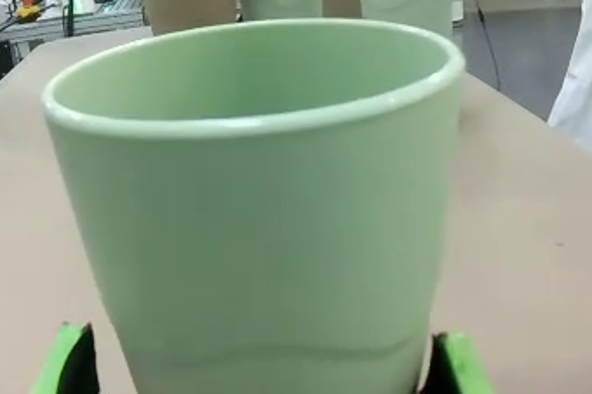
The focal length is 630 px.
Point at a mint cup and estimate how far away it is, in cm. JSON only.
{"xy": [253, 168], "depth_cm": 9.8}
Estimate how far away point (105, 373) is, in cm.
28.3
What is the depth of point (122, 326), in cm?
12.9
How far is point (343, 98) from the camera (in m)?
0.17
